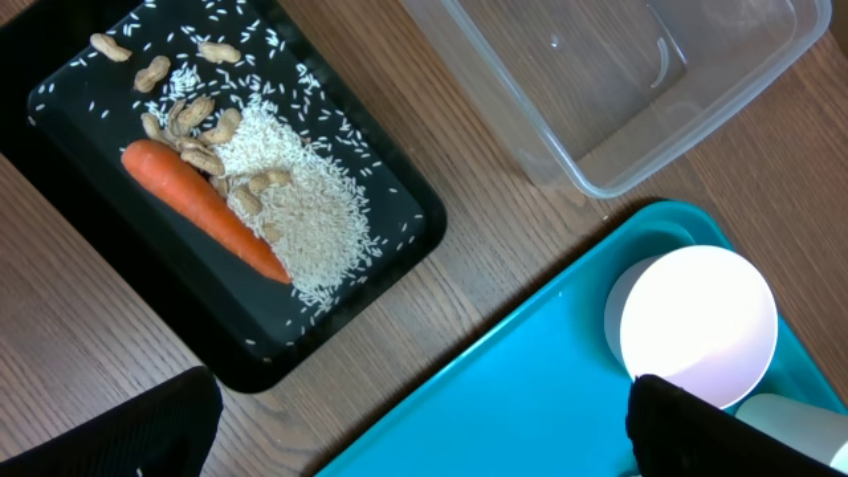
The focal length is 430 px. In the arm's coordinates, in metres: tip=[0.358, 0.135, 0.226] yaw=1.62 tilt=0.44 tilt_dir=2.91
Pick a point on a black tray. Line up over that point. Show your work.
Black tray: pixel (210, 297)
Going straight down, the gripper lands at: (384, 274)
Gap right in the picture ≈ -0.125 m
Gap up in the picture ≈ -0.018 m
Picture right, in the arm's axes = (cos(yaw), sin(yaw)) = (cos(1.62), sin(1.62)) = (-0.049, 0.999)
Picture up, in the arm's axes = (-sin(yaw), cos(yaw)) = (-0.999, -0.049)
Move = gap right × picture right + gap up × picture up = -0.125 × (-0.049, 0.999) + (-0.018) × (-0.999, -0.049) = (0.024, -0.124) m
Goal = tip + move = (0.358, 0.135) + (0.024, -0.124) = (0.382, 0.011) m
Length of the move = √(0.024² + (-0.124)²) = 0.126 m
Lined up to begin with (within 0.02 m)? 0.126 ≥ 0.02, so no
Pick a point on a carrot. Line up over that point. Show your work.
Carrot: pixel (166, 176)
Going straight down, the gripper lands at: (384, 274)
Gap right in the picture ≈ -0.144 m
Gap up in the picture ≈ 0.066 m
Picture right, in the arm's axes = (cos(yaw), sin(yaw)) = (cos(1.62), sin(1.62)) = (-0.049, 0.999)
Picture up, in the arm's axes = (-sin(yaw), cos(yaw)) = (-0.999, -0.049)
Move = gap right × picture right + gap up × picture up = -0.144 × (-0.049, 0.999) + 0.066 × (-0.999, -0.049) = (-0.059, -0.147) m
Goal = tip + move = (0.358, 0.135) + (-0.059, -0.147) = (0.299, -0.012) m
Length of the move = √((-0.059)² + (-0.147)²) = 0.158 m
Lined up to begin with (within 0.02 m)? 0.158 ≥ 0.02, so no
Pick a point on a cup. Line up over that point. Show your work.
Cup: pixel (690, 312)
Going straight down, the gripper lands at: (384, 274)
Gap right in the picture ≈ 0.237 m
Gap up in the picture ≈ -0.028 m
Picture right, in the arm's axes = (cos(yaw), sin(yaw)) = (cos(1.62), sin(1.62)) = (-0.049, 0.999)
Picture up, in the arm's axes = (-sin(yaw), cos(yaw)) = (-0.999, -0.049)
Move = gap right × picture right + gap up × picture up = 0.237 × (-0.049, 0.999) + (-0.028) × (-0.999, -0.049) = (0.016, 0.238) m
Goal = tip + move = (0.358, 0.135) + (0.016, 0.238) = (0.374, 0.373) m
Length of the move = √(0.016² + 0.238²) = 0.239 m
Lined up to begin with (within 0.02 m)? 0.239 ≥ 0.02, so no
